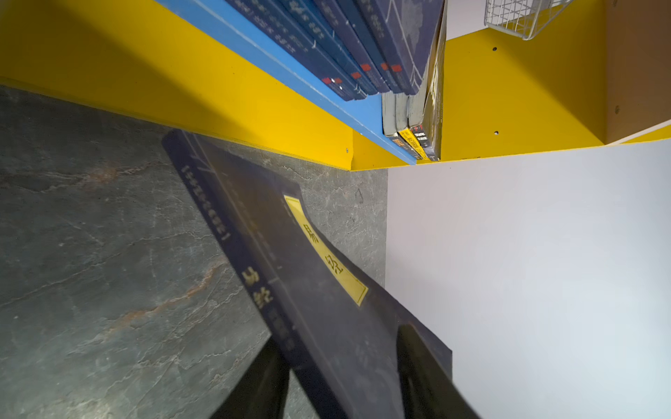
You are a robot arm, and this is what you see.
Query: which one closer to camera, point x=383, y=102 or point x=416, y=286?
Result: point x=383, y=102
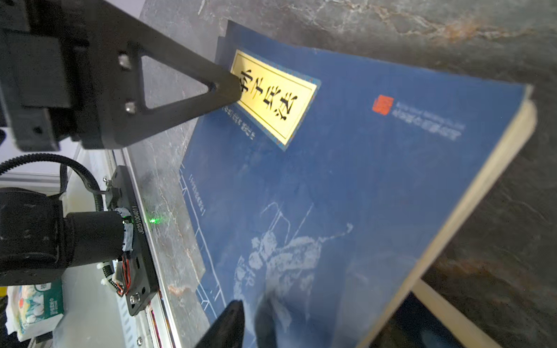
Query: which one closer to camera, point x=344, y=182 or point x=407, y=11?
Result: point x=344, y=182
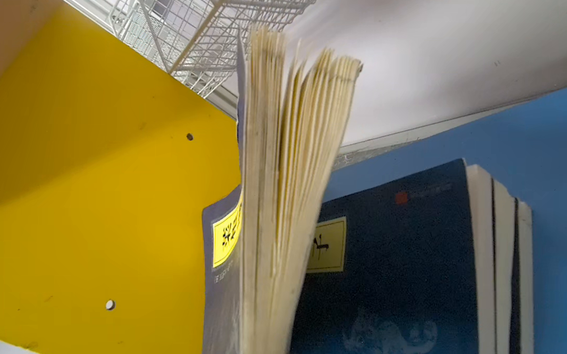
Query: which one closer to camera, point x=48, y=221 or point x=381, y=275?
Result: point x=381, y=275
